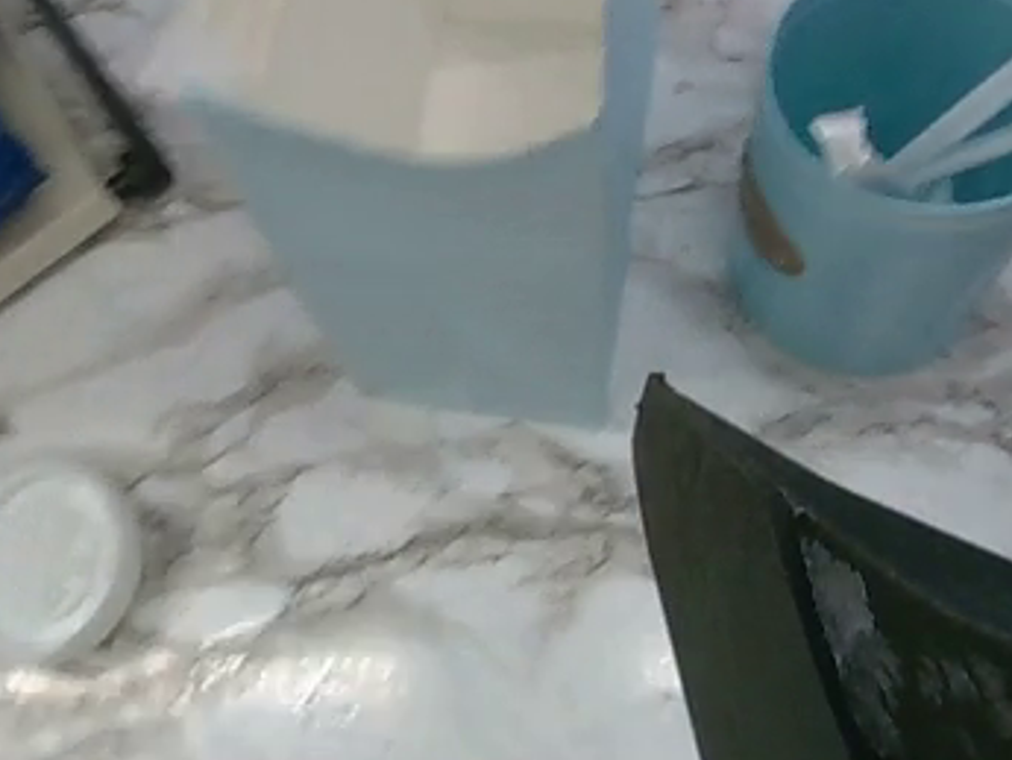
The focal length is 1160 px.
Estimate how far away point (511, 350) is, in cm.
43.1
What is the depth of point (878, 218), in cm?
36.6
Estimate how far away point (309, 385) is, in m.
0.54
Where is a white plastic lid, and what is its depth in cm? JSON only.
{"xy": [54, 579], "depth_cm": 51.1}
